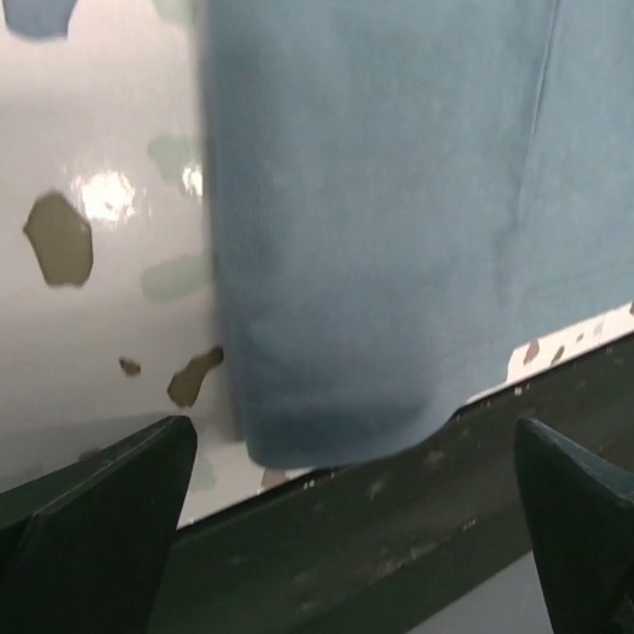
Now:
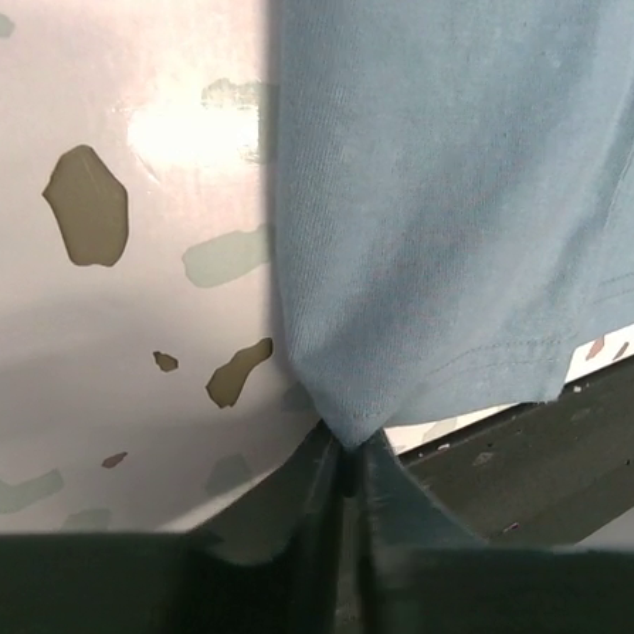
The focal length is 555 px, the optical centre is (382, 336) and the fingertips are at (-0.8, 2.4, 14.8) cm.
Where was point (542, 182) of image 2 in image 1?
[450, 202]
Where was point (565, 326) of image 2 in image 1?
[493, 332]
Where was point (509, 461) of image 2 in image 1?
[460, 460]
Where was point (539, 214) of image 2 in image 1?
[451, 230]
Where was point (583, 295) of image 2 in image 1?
[508, 302]
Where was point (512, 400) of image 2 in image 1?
[452, 402]
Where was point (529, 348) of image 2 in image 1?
[459, 352]
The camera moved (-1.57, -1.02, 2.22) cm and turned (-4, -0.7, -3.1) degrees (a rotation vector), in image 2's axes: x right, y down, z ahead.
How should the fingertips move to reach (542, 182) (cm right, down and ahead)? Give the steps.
Same point in image 1: (450, 202)
Lens distortion: small
Without the rotation = (450, 202) rotated by (4, 0.7, 3.1) degrees = (467, 164)
Disparity in x = 467 - 542 = -75 px
Pixels from centre = 467 - 382 = 85 px
Depth = (focal length · move right - pixels from centre · move ahead) / disparity = (555 · (-1.57) - 85 · 2.22) / (-75) = (-871.35 - 188.7) / (-75) = -1060.05 / (-75) = 14.1 cm
Right of the camera = (x - centre x) · depth / focal length = (542 - 382) · 14.1 / 555 = 4.1 cm
Down from the camera = (y - centre y) · depth / focal length = (182 - 336) · 14.1 / 555 = -3.9 cm
Offset = (right, down, depth) - fingertips = (4.1, -3.9, 14.1) - (-0.8, 2.4, 14.8) = (4.9, -6.3, -0.7) cm
If I closed now, would that point be between the fingertips? no
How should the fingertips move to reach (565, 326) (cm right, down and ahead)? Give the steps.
Same point in image 1: (493, 332)
Lens distortion: small
Without the rotation = (493, 332) rotated by (4, 0.7, 3.1) degrees = (501, 299)
Disparity in x = 501 - 565 = -64 px
Pixels from centre = 501 - 382 = 119 px
Depth = (focal length · move right - pixels from centre · move ahead) / disparity = (555 · (-1.57) - 119 · 2.22) / (-64) = (-871.35 - 264.18) / (-64) = -1135.53 / (-64) = 17.7 cm
Right of the camera = (x - centre x) · depth / focal length = (565 - 382) · 17.7 / 555 = 5.8 cm
Down from the camera = (y - centre y) · depth / focal length = (326 - 336) · 17.7 / 555 = -0.3 cm
Offset = (right, down, depth) - fingertips = (5.8, -0.3, 17.7) - (-0.8, 2.4, 14.8) = (6.6, -2.7, 2.9) cm
If I closed now, would that point be between the fingertips? no
